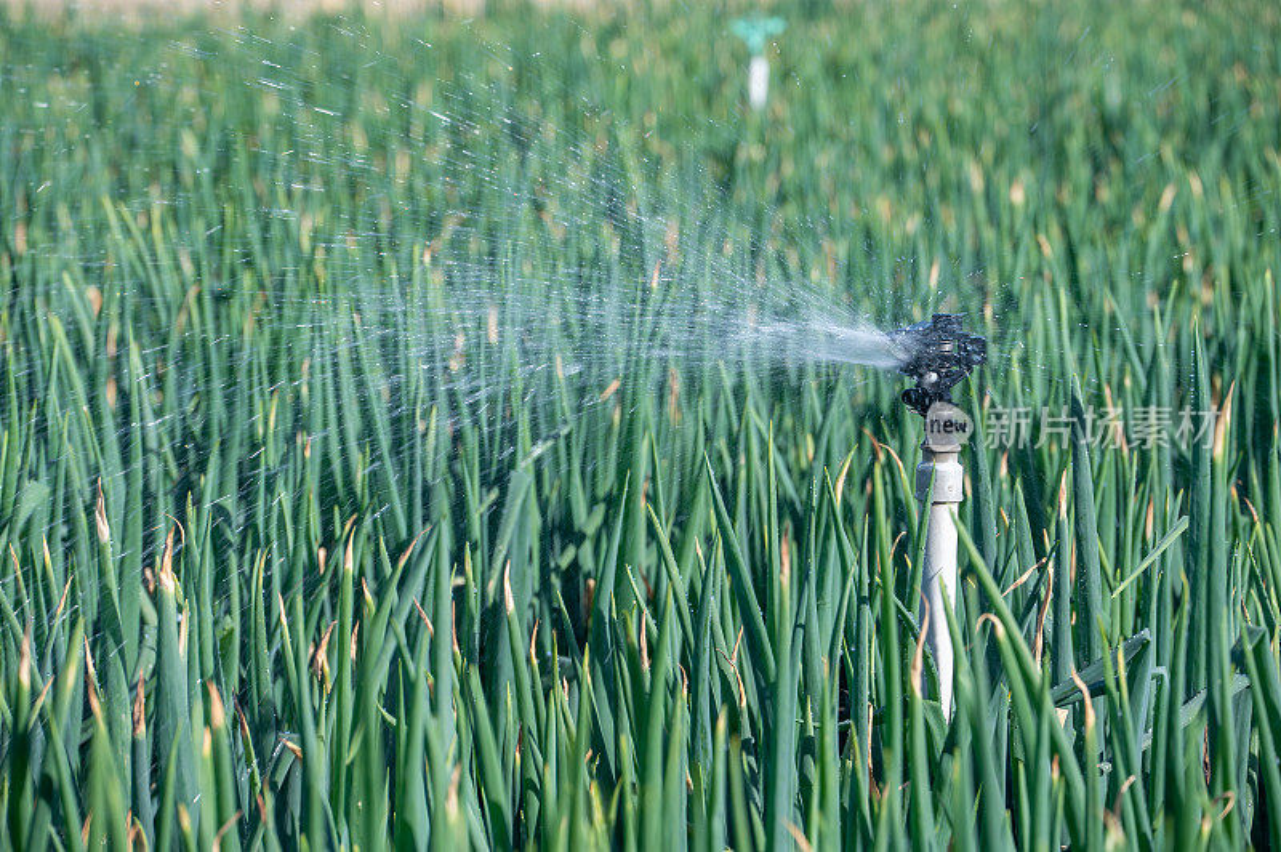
Width across the sprinkler nozzle located at (937,359), please. Answer: I'd say 0.07 m.
Before the grasp: does the white riser pipe located at (939,551) fit within a 0.05 m grip aperture? Answer: yes
